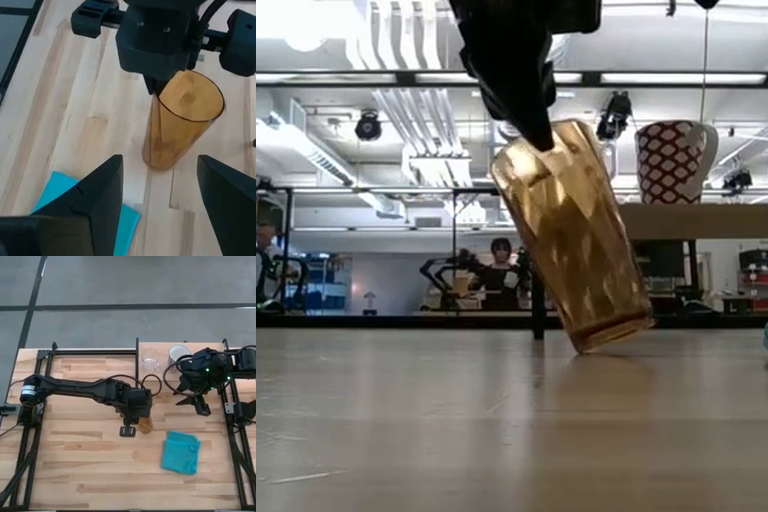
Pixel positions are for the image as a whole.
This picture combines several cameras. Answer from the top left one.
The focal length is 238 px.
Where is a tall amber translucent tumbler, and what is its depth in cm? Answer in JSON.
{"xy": [180, 118], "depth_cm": 26.5}
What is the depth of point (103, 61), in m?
0.509
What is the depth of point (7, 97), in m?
0.489
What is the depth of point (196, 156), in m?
0.422
